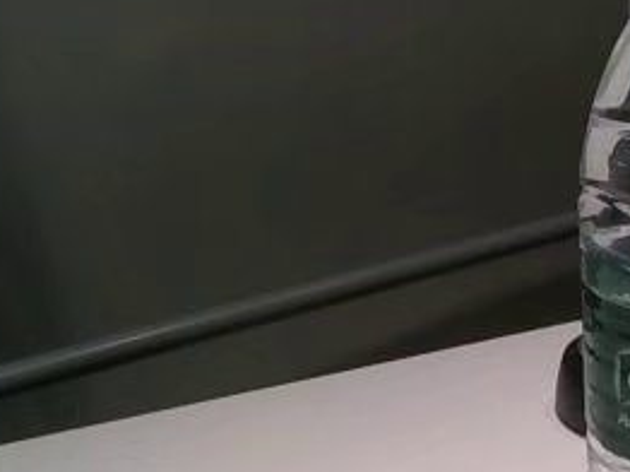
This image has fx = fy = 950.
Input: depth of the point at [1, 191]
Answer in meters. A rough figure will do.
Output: About 0.90m from the camera.
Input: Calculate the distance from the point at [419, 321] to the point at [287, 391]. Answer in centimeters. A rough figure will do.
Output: 52cm
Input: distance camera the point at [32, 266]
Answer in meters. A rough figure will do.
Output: It's 0.92m away.
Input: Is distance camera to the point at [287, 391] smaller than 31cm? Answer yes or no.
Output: No.
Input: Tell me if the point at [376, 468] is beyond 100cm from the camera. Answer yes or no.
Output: No.
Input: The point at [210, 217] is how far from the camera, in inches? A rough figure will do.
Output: It's about 38in away.
